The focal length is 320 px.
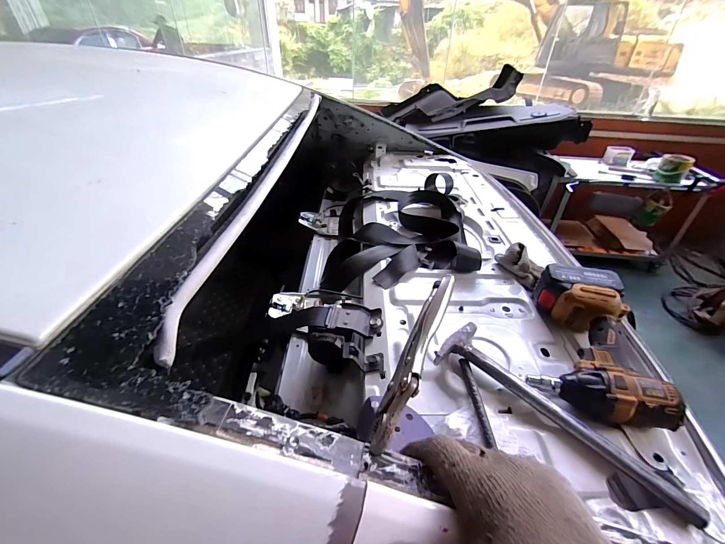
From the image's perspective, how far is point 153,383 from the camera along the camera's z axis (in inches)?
8.00

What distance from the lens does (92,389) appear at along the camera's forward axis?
0.19 m

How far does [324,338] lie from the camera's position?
1.728 feet

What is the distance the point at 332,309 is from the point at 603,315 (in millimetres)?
427

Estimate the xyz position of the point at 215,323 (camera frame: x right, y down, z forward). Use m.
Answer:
(-0.528, 0.183, 1.167)

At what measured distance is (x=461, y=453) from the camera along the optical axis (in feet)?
0.73

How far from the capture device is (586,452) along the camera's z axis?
1.209 ft

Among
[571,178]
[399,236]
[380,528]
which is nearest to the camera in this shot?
[380,528]

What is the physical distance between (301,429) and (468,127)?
2452 mm

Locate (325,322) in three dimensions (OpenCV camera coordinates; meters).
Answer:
(-0.062, 0.084, 0.540)

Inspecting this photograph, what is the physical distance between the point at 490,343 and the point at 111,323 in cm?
46.9

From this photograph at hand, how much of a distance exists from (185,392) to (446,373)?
1.123 ft

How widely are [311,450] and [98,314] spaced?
0.560 ft

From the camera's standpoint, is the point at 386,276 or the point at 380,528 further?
the point at 386,276

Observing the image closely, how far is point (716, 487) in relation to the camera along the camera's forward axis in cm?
35.5

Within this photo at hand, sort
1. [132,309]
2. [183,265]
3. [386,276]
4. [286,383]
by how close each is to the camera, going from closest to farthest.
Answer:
[132,309]
[183,265]
[286,383]
[386,276]

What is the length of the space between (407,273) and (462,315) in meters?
0.14

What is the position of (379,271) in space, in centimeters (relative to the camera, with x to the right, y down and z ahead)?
(3.4, -0.1, 65.9)

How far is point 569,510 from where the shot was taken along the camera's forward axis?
0.656 ft

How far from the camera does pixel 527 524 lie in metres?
0.18

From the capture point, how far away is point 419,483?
0.23 metres

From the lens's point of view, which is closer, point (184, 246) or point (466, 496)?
point (466, 496)

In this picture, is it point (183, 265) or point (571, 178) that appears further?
point (571, 178)
